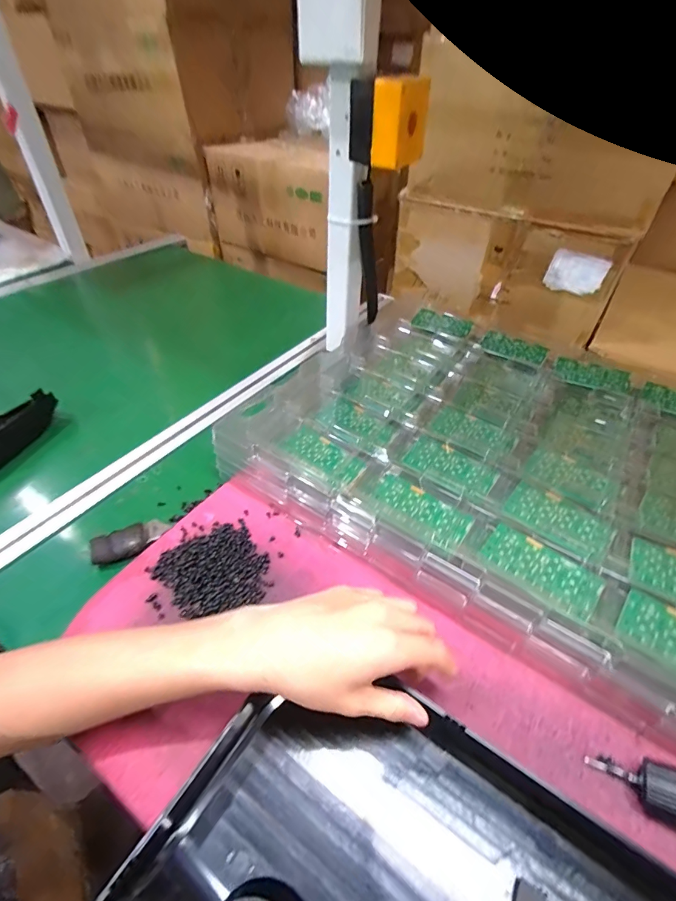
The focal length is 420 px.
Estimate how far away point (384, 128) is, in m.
0.448
